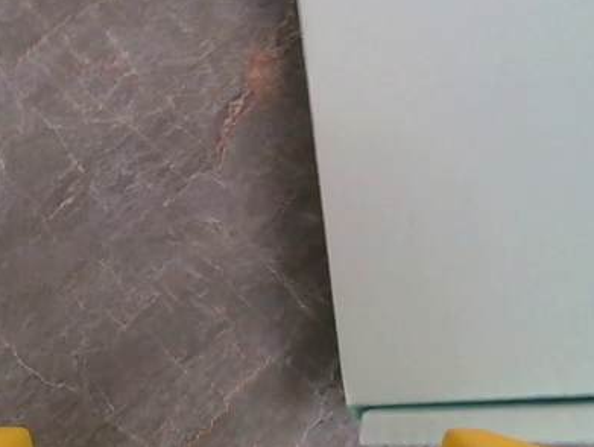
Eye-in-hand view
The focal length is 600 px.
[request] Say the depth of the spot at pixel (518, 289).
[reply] Roughly 0.13 meters from the viewpoint.
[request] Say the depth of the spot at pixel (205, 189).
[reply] Roughly 0.17 meters from the viewpoint.
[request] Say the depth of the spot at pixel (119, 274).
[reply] Roughly 0.15 meters from the viewpoint.
